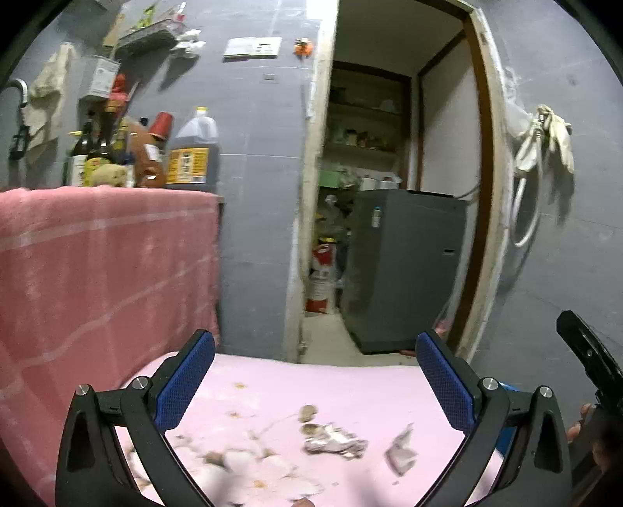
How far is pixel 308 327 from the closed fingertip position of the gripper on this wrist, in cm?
138.1

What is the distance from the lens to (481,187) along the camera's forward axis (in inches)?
30.00

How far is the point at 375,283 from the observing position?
1085 millimetres

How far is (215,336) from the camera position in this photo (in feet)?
1.89

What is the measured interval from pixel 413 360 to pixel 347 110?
1931 mm

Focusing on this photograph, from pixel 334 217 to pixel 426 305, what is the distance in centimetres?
86.6

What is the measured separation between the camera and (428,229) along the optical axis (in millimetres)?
1048

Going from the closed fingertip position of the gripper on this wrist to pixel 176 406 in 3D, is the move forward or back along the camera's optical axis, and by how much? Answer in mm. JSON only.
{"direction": "back", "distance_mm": 66}

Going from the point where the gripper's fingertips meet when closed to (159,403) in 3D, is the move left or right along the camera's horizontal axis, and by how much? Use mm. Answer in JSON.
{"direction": "left", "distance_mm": 49}

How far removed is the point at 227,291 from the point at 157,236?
399 mm

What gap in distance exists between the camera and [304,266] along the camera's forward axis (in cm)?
69.6

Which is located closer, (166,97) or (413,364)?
(166,97)

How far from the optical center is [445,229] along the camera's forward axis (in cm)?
106.2

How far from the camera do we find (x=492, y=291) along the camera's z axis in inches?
28.66

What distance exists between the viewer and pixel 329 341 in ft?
4.34

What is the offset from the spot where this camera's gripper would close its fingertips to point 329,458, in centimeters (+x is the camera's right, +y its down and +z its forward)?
(1.7, 16.4, 5.3)

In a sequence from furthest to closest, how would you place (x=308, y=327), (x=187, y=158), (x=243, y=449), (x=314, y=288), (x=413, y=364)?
(x=314, y=288) > (x=308, y=327) > (x=413, y=364) > (x=187, y=158) > (x=243, y=449)

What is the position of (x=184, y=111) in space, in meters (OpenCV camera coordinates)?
(-0.390, -0.459, 0.543)

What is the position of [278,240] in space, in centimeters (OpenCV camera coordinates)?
(-9.5, -6.3, 65.9)

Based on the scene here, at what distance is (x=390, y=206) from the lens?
1.00 meters

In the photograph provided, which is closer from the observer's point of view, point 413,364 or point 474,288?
point 474,288

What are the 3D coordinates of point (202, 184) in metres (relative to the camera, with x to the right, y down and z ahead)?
(-0.277, -0.196, 0.531)

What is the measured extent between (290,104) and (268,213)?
32.5 centimetres

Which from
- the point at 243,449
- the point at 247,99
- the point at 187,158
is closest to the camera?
the point at 243,449

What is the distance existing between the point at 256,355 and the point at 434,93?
2013 millimetres

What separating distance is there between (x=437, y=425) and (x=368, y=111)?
2.15 meters

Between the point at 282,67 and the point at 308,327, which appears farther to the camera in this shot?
the point at 308,327
